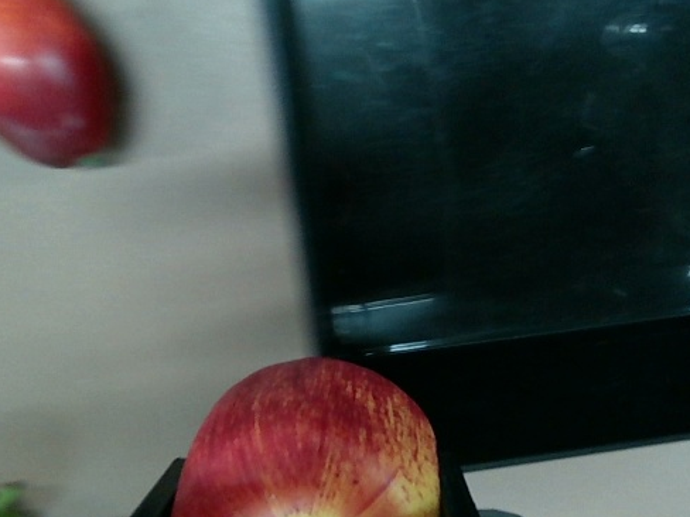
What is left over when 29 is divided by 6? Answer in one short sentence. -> The remainder is 5.
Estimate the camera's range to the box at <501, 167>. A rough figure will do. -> 30 cm
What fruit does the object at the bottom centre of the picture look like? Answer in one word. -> Apple
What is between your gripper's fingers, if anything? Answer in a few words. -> A red and yellow apple
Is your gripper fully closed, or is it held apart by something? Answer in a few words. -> Held apart, partly open
